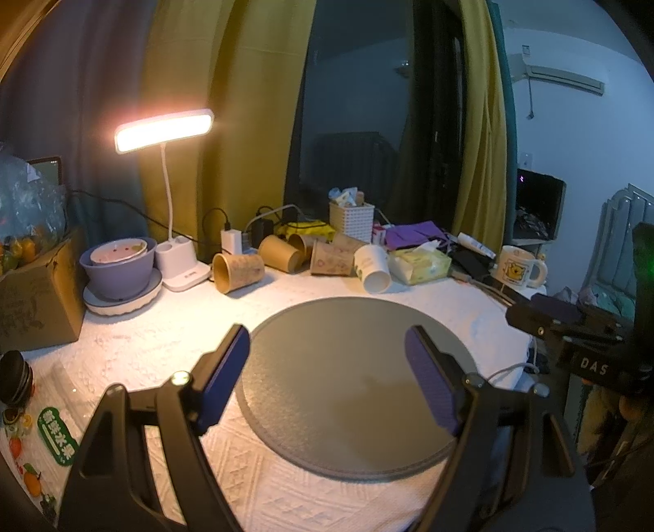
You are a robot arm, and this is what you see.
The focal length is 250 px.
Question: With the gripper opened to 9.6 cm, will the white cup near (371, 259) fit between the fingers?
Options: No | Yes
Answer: Yes

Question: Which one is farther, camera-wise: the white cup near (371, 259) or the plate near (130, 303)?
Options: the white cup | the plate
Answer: the white cup

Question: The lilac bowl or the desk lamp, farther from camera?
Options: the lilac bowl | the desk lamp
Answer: the desk lamp

